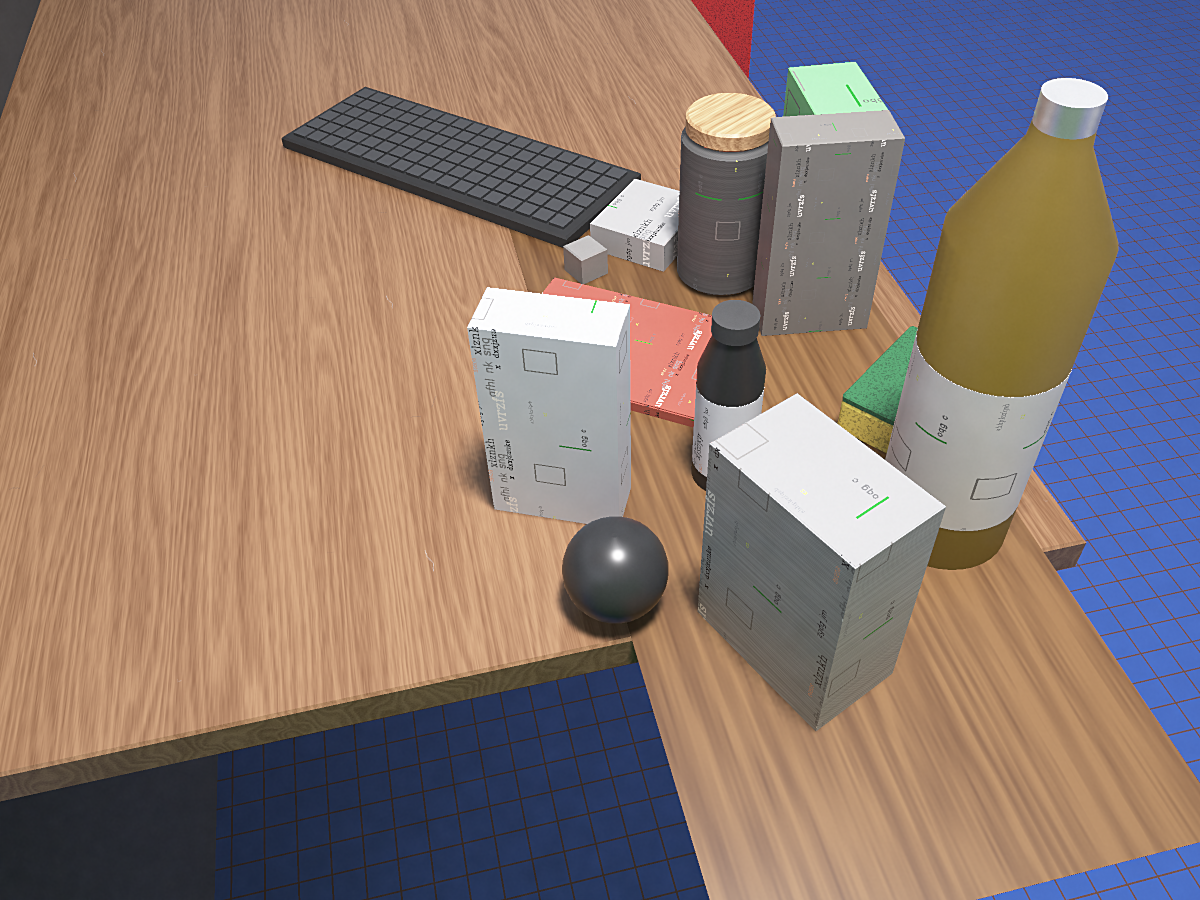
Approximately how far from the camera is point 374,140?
1.065m

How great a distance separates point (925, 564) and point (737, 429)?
122 millimetres

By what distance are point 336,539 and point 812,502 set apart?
34.9cm

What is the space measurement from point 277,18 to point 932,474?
3.529 ft

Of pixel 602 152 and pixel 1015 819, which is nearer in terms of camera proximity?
pixel 1015 819

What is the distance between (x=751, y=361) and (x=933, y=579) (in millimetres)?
188

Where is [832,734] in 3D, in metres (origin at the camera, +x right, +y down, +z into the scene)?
(0.135, 0.165, 0.606)

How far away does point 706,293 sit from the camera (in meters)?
0.894

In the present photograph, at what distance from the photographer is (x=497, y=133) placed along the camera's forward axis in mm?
1068

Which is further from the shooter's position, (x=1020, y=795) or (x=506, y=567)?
(x=506, y=567)

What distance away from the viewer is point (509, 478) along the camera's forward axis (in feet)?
2.314

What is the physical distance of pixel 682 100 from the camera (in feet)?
3.749

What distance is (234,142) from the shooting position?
1104 mm

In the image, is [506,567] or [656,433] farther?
[656,433]

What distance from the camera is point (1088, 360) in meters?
2.112

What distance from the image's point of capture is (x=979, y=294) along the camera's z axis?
21.29 inches

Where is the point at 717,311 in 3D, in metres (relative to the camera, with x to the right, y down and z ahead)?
(0.074, -0.087, 0.652)
